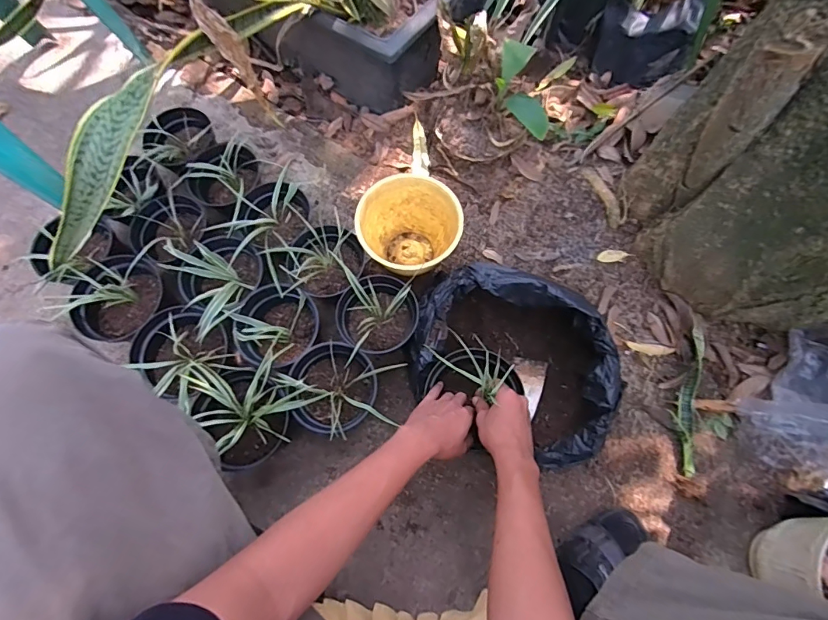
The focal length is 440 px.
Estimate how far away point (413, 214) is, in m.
0.718
